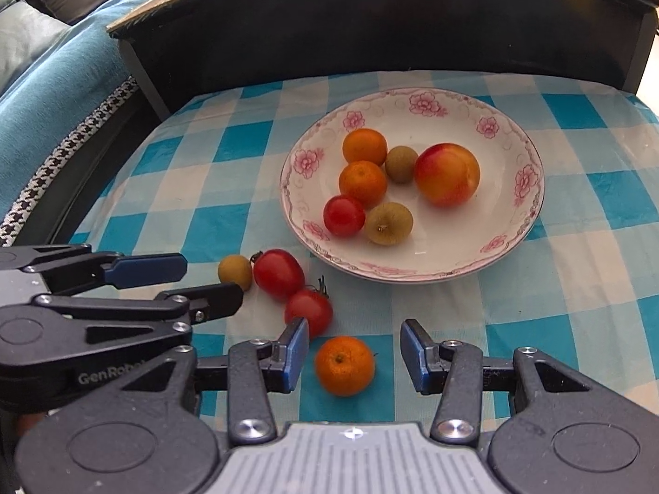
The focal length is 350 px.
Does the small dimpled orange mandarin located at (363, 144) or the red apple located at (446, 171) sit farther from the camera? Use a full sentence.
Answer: As for the small dimpled orange mandarin located at (363, 144) and the red apple located at (446, 171), the farther away is the small dimpled orange mandarin.
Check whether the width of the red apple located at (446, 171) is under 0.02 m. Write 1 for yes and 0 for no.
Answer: 0
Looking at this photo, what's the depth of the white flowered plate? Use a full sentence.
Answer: The white flowered plate appears at a camera distance of 0.217 m.
